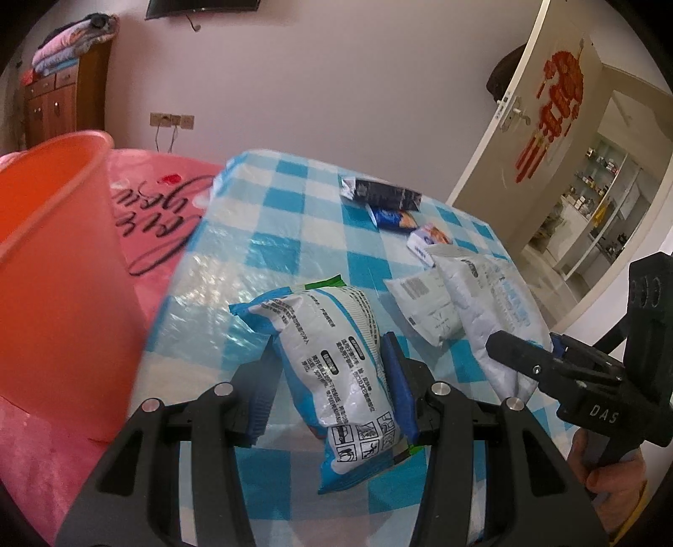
[request] how far is it the spot at (x=518, y=249) to the spot at (x=203, y=148)
Report lengths in cm. Answer in a sentence.
[reply] The vector from the spot at (x=518, y=249) to the spot at (x=203, y=148) has a length of 236.5 centimetres.
[request] how far is it the spot at (x=144, y=397) to the spot at (x=472, y=333)
Report lengths in cm. Answer in a sentence.
[reply] The vector from the spot at (x=144, y=397) to the spot at (x=472, y=333) has a length of 23.2 centimetres.
[request] how far is it the spot at (x=480, y=447) to the spot at (x=459, y=364)
Report lengths in cm. Answer in a sentence.
[reply] The vector from the spot at (x=480, y=447) to the spot at (x=459, y=364) has a length of 9.9 centimetres.
